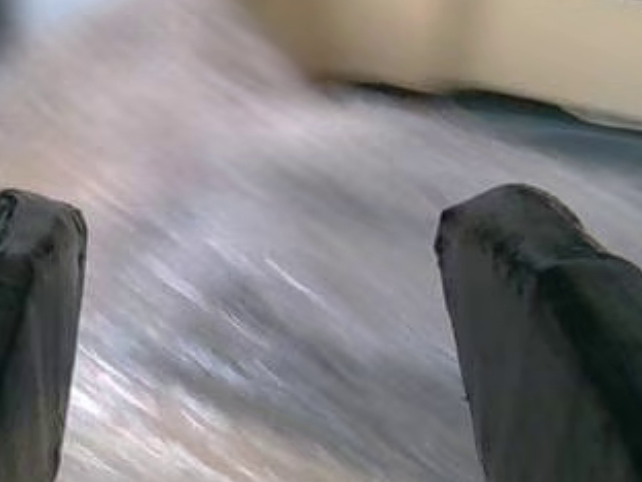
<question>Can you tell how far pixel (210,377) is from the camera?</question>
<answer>~17.7 cm.</answer>
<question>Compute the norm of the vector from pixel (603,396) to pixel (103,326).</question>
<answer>~13.5 cm.</answer>
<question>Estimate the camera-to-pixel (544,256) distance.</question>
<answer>~8.3 cm.</answer>
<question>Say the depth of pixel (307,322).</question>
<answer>~17.7 cm.</answer>
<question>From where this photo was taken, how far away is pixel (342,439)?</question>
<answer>~17.0 cm.</answer>
